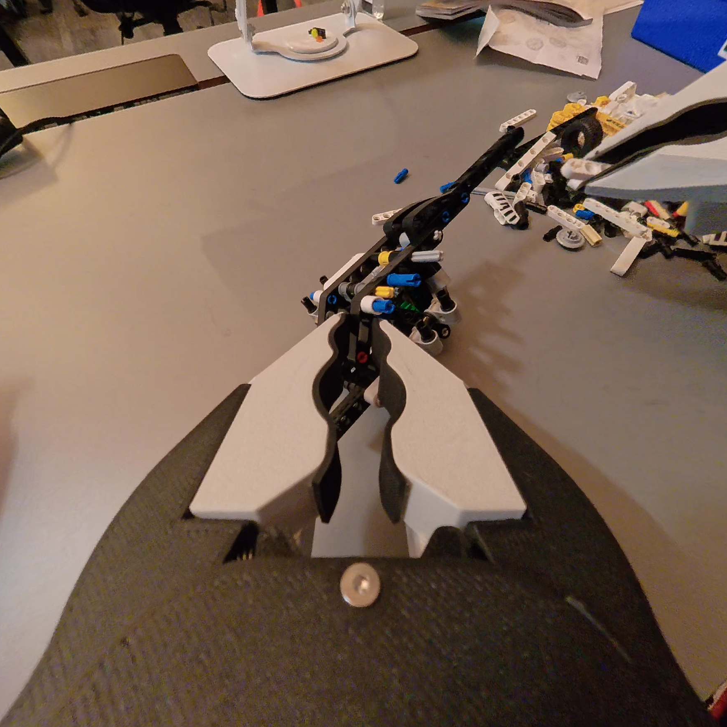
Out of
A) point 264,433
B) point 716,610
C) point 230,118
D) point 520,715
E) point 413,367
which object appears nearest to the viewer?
point 520,715

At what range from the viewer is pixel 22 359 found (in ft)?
0.67

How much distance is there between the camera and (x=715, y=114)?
0.424 feet

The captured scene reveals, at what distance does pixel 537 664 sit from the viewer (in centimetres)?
4.3

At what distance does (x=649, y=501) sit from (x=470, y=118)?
0.35 meters

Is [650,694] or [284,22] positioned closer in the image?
[650,694]

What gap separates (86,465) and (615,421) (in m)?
0.28

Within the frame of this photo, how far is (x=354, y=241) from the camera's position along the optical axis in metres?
0.25

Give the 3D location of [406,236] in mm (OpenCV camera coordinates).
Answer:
(21, -62, 160)

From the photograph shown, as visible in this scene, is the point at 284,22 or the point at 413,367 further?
the point at 284,22

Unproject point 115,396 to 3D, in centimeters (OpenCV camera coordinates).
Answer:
(-14.0, 1.8, 19.2)

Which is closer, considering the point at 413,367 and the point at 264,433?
the point at 264,433

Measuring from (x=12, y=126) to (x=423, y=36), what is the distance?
46.1 centimetres

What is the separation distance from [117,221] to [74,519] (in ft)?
0.72

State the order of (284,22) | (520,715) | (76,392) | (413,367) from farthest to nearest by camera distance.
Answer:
1. (284,22)
2. (76,392)
3. (413,367)
4. (520,715)

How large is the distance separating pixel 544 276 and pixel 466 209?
83 mm

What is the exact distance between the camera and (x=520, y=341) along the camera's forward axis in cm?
20.1

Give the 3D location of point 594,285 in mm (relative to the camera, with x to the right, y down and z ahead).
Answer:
(154, -52, 219)

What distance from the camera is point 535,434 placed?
0.569ft

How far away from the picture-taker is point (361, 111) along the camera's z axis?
0.34 metres

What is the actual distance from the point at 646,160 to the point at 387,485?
0.556 ft

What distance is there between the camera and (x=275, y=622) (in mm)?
47

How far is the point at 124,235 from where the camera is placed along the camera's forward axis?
25.6 centimetres
